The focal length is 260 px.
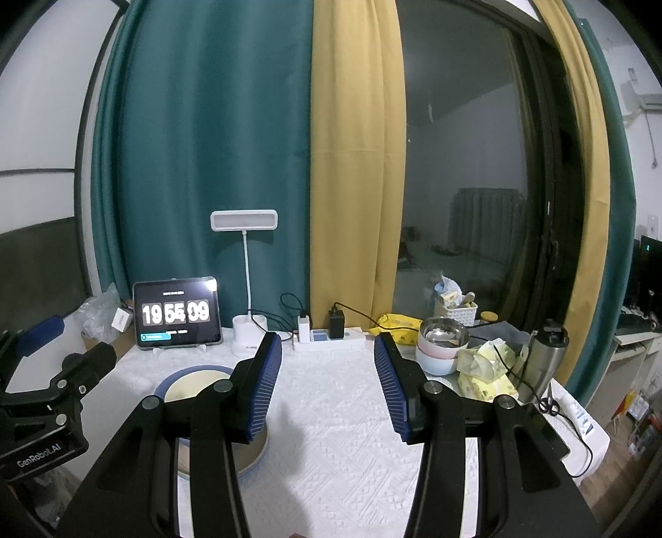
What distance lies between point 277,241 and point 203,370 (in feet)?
1.267

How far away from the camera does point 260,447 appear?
1.000ft

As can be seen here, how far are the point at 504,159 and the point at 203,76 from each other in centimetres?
127.2

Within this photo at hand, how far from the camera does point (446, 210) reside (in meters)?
0.951

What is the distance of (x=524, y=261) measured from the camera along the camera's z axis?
3.325 feet

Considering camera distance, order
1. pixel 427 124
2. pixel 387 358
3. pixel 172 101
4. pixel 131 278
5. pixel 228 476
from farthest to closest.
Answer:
pixel 427 124 → pixel 131 278 → pixel 172 101 → pixel 387 358 → pixel 228 476

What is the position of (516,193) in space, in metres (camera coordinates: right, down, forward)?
(0.948, -0.386, 0.985)

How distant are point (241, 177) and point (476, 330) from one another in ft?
2.301

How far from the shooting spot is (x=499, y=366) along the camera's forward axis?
0.404 metres

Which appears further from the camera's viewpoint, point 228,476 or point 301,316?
point 301,316

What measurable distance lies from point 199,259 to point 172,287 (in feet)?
0.372

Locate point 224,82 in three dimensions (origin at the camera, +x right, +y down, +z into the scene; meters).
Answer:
(-0.264, -0.485, 0.488)

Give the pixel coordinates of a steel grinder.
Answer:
[544,356]

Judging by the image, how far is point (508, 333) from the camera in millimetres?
519

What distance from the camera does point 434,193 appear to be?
917 millimetres

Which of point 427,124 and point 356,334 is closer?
point 356,334

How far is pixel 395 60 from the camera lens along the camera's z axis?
0.443m

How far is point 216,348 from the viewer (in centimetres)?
60.9
